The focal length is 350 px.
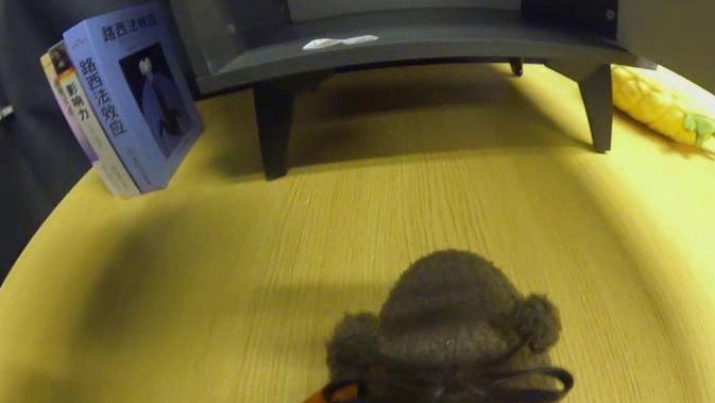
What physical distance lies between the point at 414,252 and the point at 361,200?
0.260ft

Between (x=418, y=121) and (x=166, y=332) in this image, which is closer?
(x=166, y=332)

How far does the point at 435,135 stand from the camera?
1.220 feet

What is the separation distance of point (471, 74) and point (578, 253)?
0.416 m

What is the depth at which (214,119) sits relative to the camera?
520mm

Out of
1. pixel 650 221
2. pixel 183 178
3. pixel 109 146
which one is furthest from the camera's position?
pixel 183 178

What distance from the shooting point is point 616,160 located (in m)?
0.301

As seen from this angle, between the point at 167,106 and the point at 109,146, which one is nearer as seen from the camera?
the point at 109,146

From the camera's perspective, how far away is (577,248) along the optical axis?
0.222 meters

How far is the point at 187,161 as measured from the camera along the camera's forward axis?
421mm

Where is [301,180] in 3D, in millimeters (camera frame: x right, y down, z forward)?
(-55, -24, 339)

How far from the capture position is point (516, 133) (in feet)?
1.179

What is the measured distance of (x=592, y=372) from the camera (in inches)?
5.73

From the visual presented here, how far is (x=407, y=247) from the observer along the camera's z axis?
0.250 meters

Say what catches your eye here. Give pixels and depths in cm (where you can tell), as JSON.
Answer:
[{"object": "wooden floor", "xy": [204, 281], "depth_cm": 25.1}, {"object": "yellow plush toy", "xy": [667, 105]}, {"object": "small white scrap", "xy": [346, 42], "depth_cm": 24.4}]

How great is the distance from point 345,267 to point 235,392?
4.94 inches

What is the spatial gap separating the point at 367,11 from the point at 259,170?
321 mm

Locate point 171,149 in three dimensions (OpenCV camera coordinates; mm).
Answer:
(-241, -82, 403)
